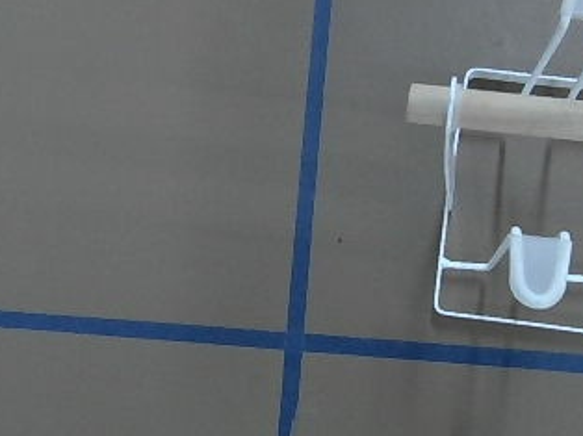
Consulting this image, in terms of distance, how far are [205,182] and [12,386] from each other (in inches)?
6.35

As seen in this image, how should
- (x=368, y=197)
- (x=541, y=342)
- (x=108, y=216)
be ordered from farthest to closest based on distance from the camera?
(x=108, y=216), (x=368, y=197), (x=541, y=342)

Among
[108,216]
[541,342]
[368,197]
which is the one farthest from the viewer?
[108,216]

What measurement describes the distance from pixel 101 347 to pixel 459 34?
265 mm

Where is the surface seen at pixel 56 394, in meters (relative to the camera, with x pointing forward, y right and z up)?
(0.489, -0.133, -0.100)

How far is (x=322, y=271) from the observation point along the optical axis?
467mm

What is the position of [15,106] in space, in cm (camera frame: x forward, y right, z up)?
(51.9, -16.5, 6.7)

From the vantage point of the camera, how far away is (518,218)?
447 mm

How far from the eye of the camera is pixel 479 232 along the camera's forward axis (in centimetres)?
45.0

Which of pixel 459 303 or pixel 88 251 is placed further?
pixel 88 251

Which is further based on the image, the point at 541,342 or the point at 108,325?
the point at 108,325

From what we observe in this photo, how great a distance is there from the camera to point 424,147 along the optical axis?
46.4 cm

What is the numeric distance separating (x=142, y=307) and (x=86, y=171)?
3.42 inches

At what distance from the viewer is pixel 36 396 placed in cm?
49.1

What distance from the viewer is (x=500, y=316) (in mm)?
443

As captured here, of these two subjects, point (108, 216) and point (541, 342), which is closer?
point (541, 342)

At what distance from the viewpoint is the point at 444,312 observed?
1.448 ft

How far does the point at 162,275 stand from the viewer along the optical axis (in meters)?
0.486

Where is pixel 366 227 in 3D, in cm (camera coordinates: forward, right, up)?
(46.5, 4.1, -0.5)

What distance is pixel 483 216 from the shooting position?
451 millimetres

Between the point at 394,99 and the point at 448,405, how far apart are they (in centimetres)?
16.7

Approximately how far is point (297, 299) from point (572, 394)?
0.495ft

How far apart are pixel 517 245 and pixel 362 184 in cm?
18.1
